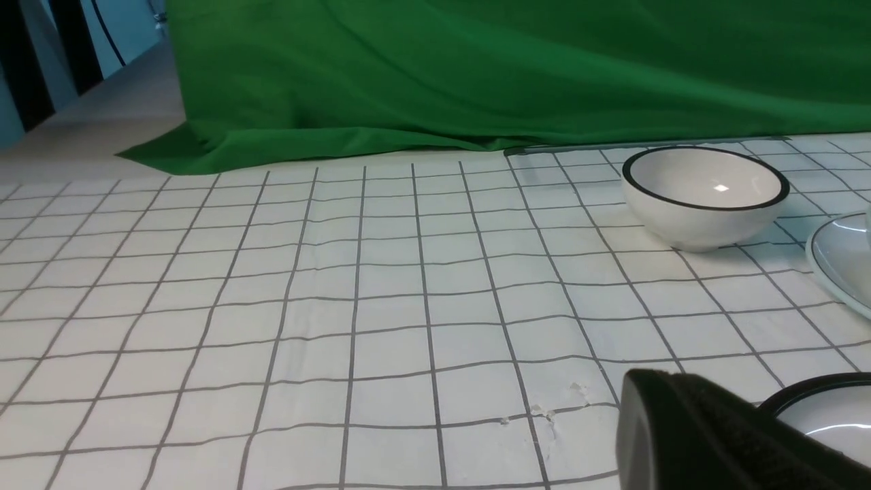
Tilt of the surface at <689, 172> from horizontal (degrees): 50°
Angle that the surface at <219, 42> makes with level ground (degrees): 89°
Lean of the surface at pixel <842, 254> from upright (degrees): 76°
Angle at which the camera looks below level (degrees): 31°
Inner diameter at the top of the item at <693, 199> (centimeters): 10cm
